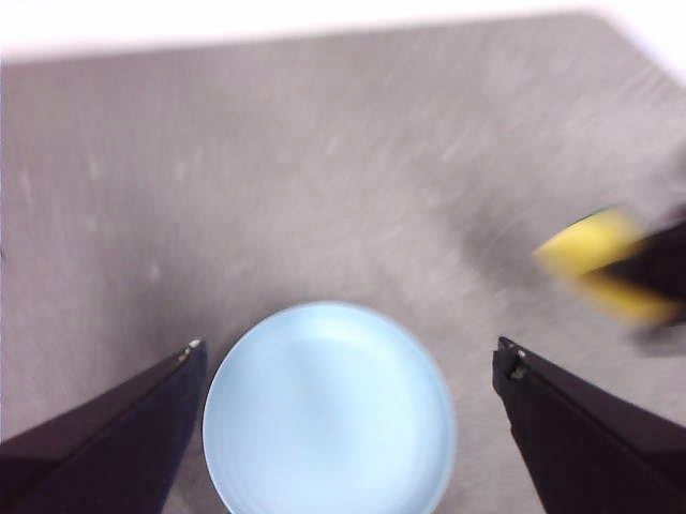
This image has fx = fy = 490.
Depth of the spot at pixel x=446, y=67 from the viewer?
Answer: Its depth is about 774 mm.
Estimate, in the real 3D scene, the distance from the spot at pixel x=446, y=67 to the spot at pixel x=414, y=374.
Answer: It's about 532 mm.
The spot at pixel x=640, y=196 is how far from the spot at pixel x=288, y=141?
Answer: Estimated: 496 mm.
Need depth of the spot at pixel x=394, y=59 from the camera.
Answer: Roughly 759 mm from the viewpoint.
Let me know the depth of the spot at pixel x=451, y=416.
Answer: 445 mm or so.
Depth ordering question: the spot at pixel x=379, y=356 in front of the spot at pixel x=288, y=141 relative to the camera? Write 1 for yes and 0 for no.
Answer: 1
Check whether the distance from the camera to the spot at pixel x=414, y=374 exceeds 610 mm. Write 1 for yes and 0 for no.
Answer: 0
